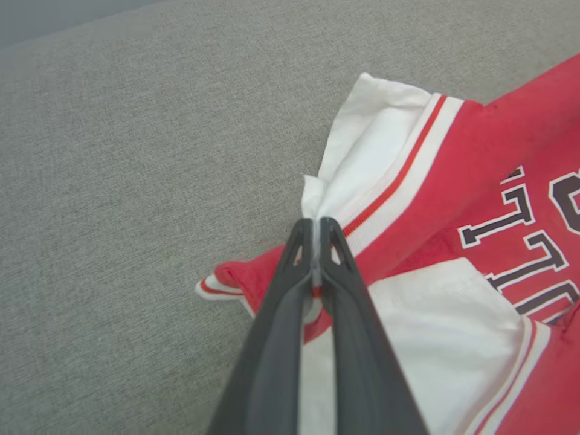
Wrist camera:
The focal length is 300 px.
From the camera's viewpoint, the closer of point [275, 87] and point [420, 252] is point [420, 252].
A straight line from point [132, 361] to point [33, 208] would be 11.6 centimetres long.
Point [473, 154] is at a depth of 15.5 centimetres.
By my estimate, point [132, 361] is 15.6 centimetres from the camera.
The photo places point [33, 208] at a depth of 18.5 centimetres.
